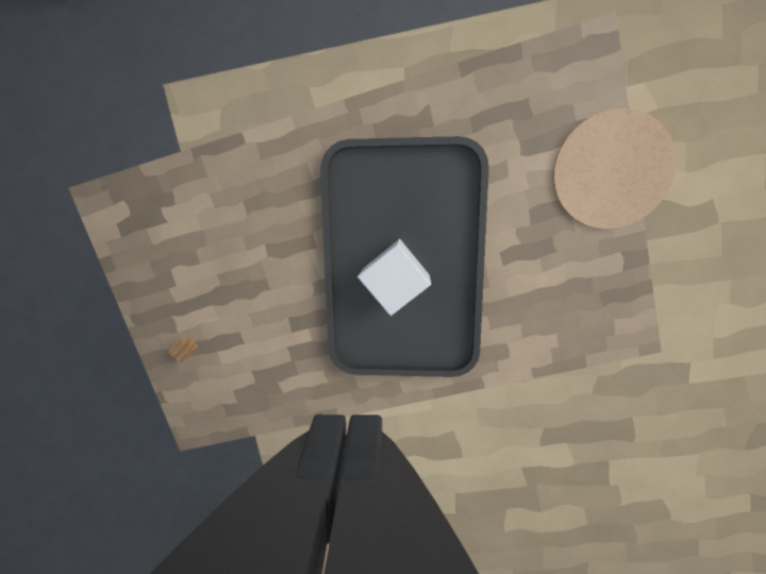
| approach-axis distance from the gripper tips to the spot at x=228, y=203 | 288 mm |
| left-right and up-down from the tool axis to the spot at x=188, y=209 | 190 mm to the left, then 59 mm up |
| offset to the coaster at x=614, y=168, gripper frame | 212 mm to the right, then 95 mm up, then 261 mm forward |
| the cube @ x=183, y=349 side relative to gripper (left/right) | left |
